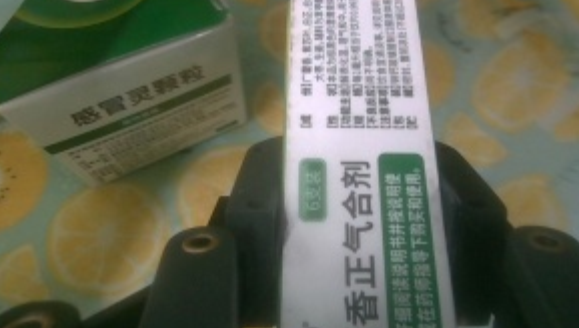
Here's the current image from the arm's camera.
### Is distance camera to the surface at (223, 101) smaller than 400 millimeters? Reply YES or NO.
YES.

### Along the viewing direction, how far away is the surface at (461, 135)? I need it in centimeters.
About 21.2 centimeters from the camera.

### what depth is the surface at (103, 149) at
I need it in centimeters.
Roughly 17.1 centimeters from the viewpoint.

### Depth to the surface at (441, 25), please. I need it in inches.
9.3 inches, roughly.

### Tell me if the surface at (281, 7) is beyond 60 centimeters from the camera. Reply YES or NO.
NO.

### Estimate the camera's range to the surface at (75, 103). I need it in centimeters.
About 14.2 centimeters from the camera.

